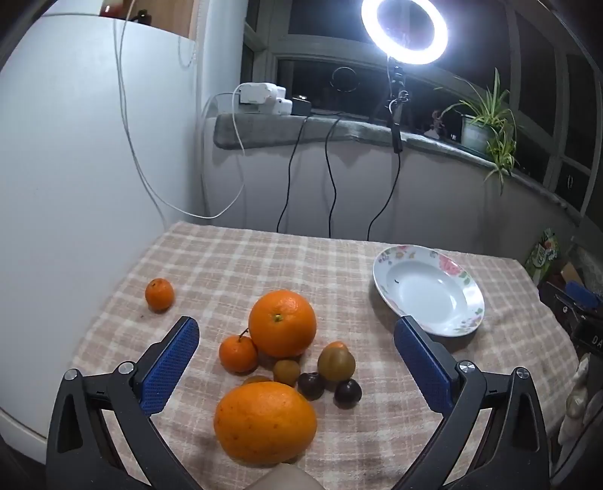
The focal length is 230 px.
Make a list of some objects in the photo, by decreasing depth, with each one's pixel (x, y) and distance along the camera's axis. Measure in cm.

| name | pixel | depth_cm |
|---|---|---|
| small figurine | [437, 130] | 94.3 |
| white power adapter | [264, 98] | 42.2 |
| white floral plate | [424, 284] | 31.2 |
| brown kiwi fruit | [285, 371] | 18.4 |
| large orange fruit | [282, 323] | 18.1 |
| brown kiwi fruit | [335, 363] | 17.9 |
| dark purple round fruit | [311, 385] | 17.7 |
| dark purple round fruit | [348, 393] | 17.0 |
| large orange fruit | [267, 422] | 11.2 |

